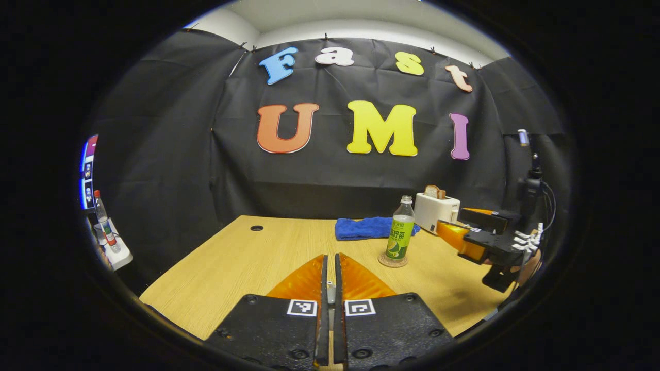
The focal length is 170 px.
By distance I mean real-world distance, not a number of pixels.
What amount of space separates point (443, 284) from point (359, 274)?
0.345 meters

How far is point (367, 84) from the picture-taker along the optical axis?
0.685 meters

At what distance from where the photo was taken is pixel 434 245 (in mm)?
451

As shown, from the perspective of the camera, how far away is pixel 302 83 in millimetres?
713

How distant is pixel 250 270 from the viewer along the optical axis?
30.6 centimetres

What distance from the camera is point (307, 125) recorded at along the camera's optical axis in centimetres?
71.2

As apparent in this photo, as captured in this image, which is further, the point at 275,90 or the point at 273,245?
the point at 275,90

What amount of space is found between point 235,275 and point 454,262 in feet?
1.898

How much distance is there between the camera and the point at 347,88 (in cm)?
69.7

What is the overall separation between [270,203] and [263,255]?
1.225 feet

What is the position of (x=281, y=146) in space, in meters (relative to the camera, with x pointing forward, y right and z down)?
(0.709, -0.224, -0.216)

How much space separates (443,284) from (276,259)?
16.92 inches

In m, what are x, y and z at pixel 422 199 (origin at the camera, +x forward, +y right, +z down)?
(0.622, 0.396, 0.058)

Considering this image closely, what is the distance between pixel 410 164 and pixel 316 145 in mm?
447

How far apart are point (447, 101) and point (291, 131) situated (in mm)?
906

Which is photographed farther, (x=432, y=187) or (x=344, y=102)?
(x=344, y=102)

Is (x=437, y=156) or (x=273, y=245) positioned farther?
(x=437, y=156)

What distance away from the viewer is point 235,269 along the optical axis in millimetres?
294

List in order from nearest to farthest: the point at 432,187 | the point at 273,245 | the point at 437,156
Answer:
the point at 273,245, the point at 432,187, the point at 437,156

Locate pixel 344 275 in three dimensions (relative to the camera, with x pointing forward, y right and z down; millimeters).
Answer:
(96, 10, 68)

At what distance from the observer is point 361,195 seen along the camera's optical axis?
707 mm

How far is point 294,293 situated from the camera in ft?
0.236

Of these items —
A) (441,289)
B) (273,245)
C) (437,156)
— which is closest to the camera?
(441,289)
